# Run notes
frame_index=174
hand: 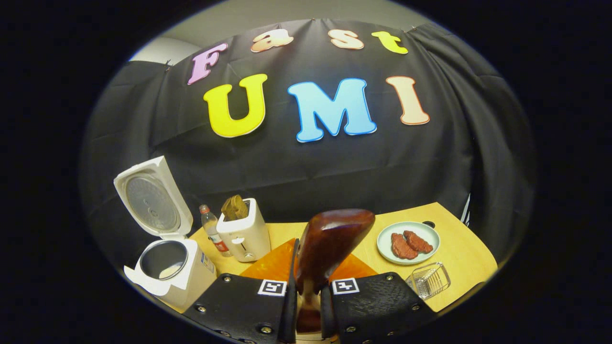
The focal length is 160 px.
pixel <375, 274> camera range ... 66 mm
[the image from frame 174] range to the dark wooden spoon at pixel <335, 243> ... 57 mm
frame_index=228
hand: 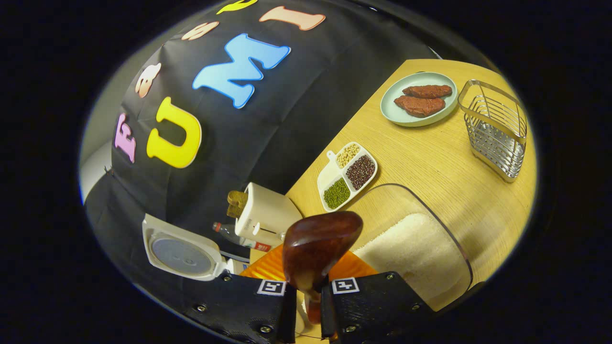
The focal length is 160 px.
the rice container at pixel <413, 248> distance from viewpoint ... 145 mm
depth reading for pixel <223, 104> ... 456 mm
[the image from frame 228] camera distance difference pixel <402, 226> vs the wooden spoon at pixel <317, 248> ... 127 mm
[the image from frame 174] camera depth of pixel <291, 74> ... 532 mm
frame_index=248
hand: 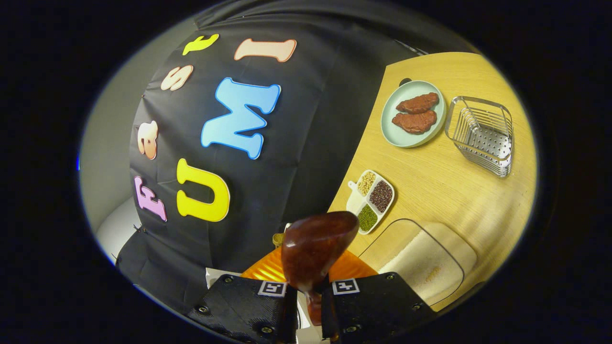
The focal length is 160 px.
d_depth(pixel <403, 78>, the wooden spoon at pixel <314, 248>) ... 264 mm
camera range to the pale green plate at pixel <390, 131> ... 343 mm
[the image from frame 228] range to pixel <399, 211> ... 203 mm
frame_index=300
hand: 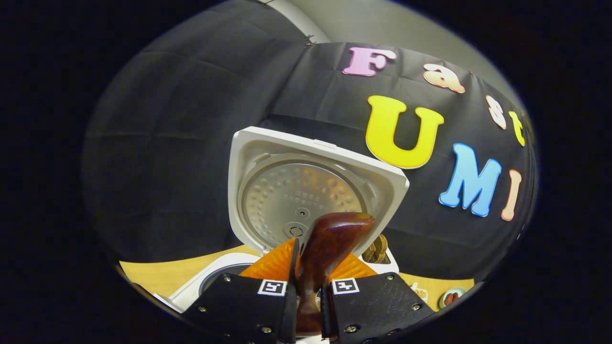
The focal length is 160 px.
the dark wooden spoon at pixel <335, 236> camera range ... 68 mm
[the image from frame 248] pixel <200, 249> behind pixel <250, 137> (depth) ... 90 mm
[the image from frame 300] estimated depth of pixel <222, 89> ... 675 mm
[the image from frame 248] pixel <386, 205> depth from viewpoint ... 311 mm
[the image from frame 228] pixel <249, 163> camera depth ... 578 mm
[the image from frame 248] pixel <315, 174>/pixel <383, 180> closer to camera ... pixel <383, 180>
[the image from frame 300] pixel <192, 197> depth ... 739 mm
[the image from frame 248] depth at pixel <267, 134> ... 566 mm
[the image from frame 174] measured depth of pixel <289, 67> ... 521 mm
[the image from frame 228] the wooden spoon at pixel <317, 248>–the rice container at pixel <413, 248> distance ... 181 mm
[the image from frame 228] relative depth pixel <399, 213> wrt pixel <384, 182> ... -58 mm
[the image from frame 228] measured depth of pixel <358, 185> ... 298 mm
